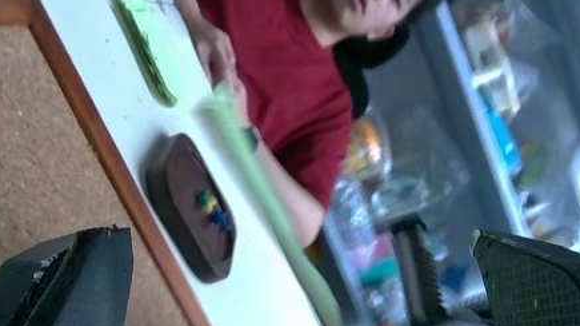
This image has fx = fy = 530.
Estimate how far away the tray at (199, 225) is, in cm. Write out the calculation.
Actual size ≈ 10.2 cm
Endpoints: (156, 143), (226, 275)
Apparent size = √((226 - 156)² + (275 - 143)²) = 149 px
Distance = focal length × actual size / apparent size = 530 × 10.2 / 149 = 36.3 cm
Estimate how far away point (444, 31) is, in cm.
113.6
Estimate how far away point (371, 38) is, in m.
0.992
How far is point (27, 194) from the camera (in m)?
0.193
